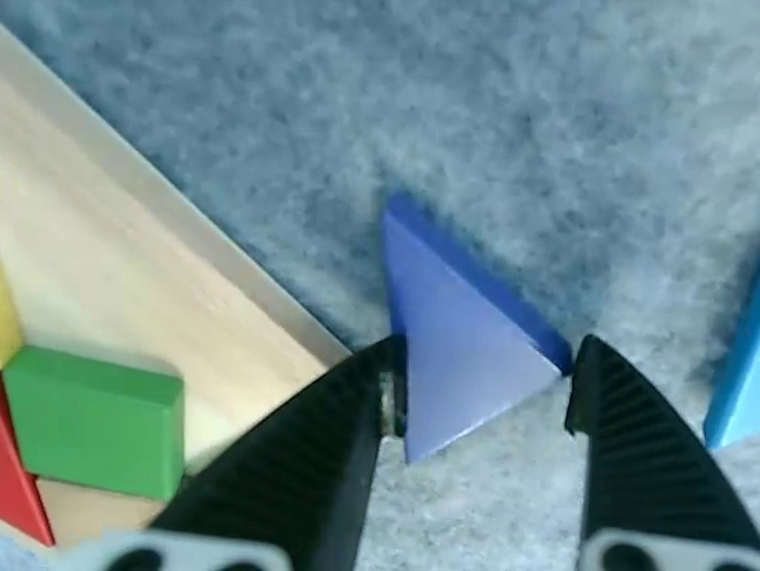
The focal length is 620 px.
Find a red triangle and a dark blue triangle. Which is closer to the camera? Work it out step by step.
Red triangle: at (17, 505), depth: about 15.6 cm
Dark blue triangle: at (481, 349), depth: about 11.7 cm
Depths: 11.7 < 15.6
Answer: dark blue triangle
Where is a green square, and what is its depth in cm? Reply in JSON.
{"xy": [97, 425], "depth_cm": 13.7}
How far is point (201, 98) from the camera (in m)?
0.104
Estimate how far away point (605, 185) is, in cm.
10.6
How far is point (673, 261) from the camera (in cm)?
11.4
